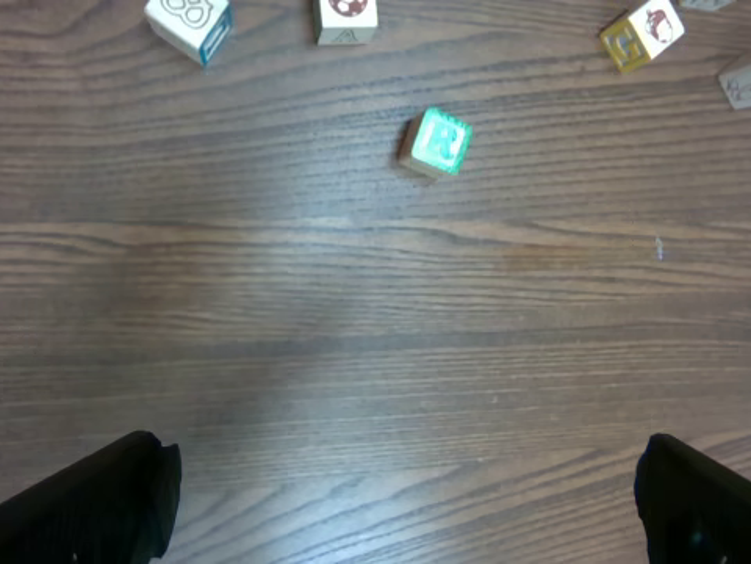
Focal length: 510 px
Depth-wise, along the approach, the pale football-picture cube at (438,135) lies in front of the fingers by 0.222 m.
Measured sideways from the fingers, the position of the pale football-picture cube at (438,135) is 0.028 m to the right.
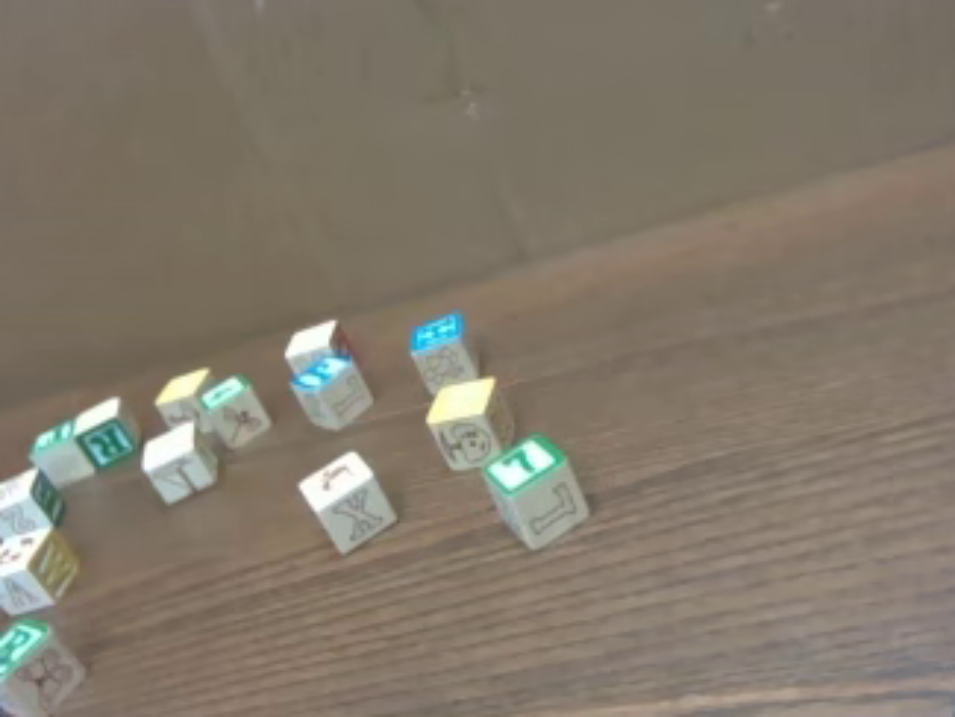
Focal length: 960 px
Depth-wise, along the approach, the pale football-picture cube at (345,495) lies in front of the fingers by 0.290 m.
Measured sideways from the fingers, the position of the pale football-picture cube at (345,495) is 0.076 m to the left.
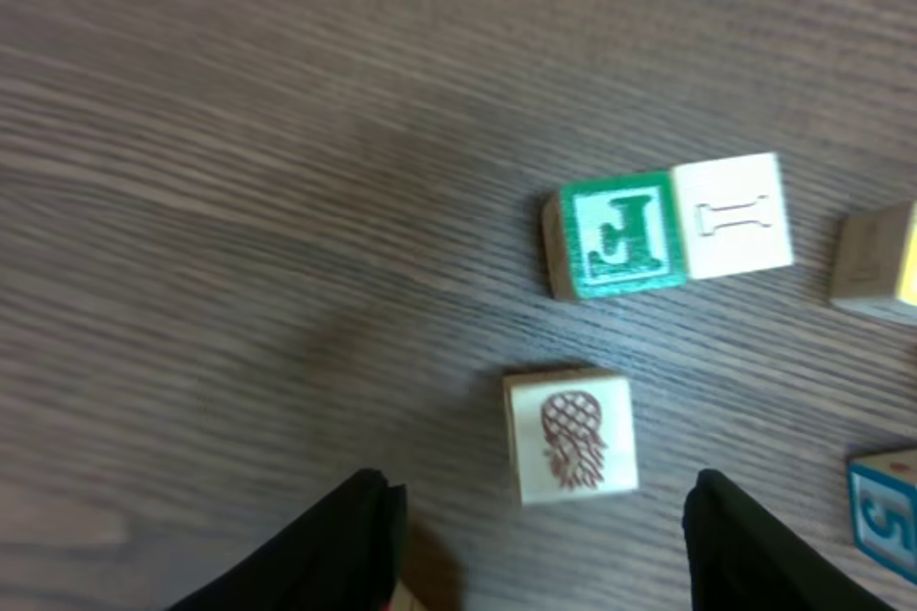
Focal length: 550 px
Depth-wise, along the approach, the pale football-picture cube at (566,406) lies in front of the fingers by 0.042 m.
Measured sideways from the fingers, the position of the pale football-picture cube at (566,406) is 0.011 m to the right.
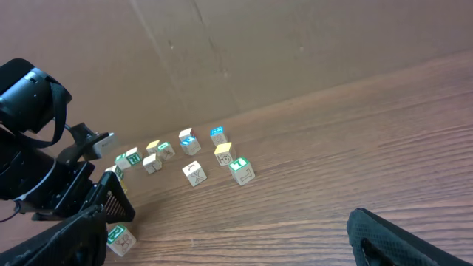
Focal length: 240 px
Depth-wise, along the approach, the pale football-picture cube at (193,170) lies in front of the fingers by 0.293 m.
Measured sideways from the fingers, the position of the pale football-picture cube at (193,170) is 0.076 m to the left.
